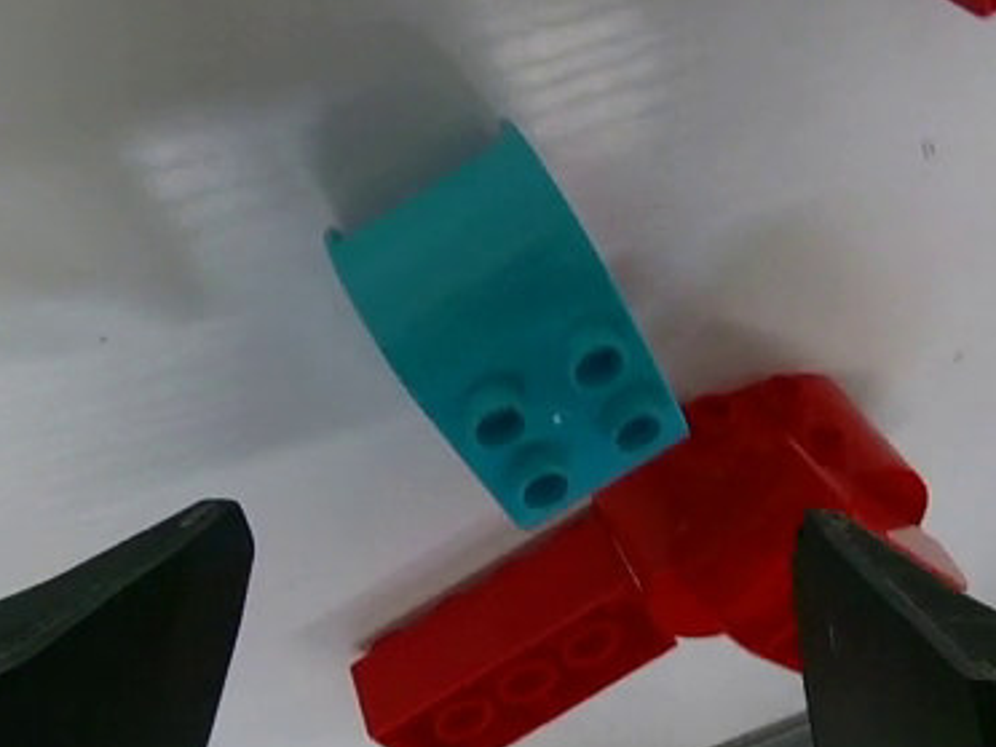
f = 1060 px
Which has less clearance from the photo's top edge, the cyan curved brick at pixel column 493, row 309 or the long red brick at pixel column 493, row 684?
The cyan curved brick
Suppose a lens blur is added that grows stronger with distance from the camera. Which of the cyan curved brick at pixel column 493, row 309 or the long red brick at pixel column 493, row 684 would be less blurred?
The cyan curved brick
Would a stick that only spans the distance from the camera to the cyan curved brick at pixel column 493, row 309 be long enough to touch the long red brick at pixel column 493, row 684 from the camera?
No
